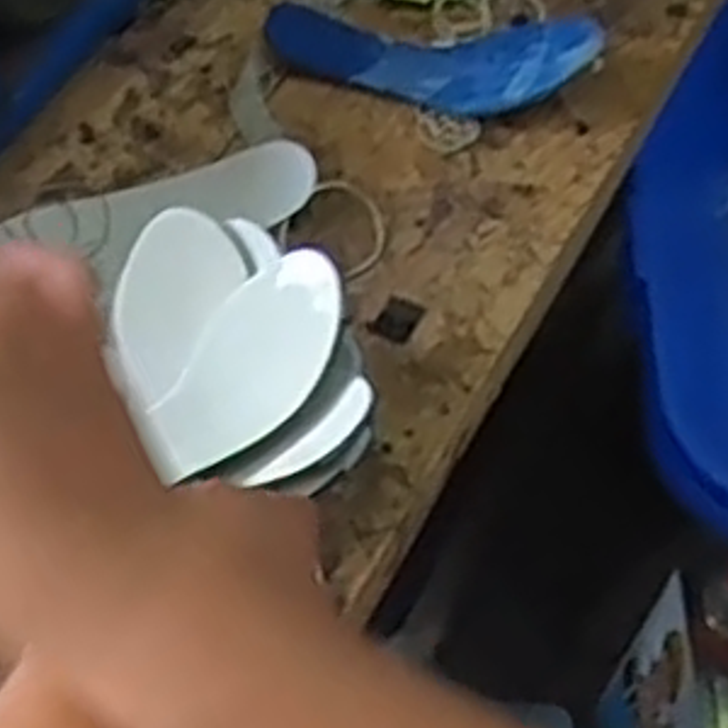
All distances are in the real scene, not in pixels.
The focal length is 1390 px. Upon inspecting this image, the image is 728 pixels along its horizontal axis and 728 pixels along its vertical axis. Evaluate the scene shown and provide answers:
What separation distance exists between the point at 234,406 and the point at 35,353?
36.8 centimetres

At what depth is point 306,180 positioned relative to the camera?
887mm

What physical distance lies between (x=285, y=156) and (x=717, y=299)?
50.0 centimetres

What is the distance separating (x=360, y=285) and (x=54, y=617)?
0.572 m

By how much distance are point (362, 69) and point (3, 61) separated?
25.7 centimetres

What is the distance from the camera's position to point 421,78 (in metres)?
0.989

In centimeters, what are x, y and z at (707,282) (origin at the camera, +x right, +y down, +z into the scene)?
(29.2, -7.0, 122.6)

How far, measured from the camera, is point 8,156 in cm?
92.5

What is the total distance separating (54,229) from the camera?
2.911ft

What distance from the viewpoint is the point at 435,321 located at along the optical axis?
873 mm

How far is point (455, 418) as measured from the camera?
32.85 inches

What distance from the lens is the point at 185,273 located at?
75.5cm

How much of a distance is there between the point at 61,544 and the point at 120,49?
2.372 feet

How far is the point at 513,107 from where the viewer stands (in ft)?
3.144

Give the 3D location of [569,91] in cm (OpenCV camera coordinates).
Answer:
(14.2, -19.1, 99.1)

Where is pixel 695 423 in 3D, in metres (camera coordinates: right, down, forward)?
(0.251, 0.045, 1.092)

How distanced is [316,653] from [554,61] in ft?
2.299

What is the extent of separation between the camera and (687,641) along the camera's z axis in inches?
45.34
